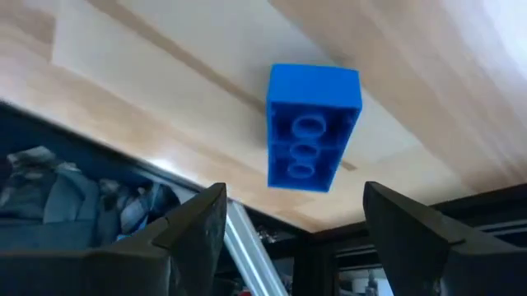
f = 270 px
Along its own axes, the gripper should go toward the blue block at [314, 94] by 1 cm to the right and 4 cm up.
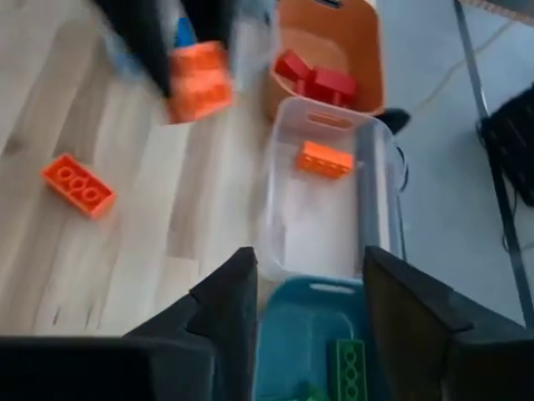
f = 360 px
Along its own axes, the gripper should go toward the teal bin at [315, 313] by 4 cm to the right and 20 cm down.
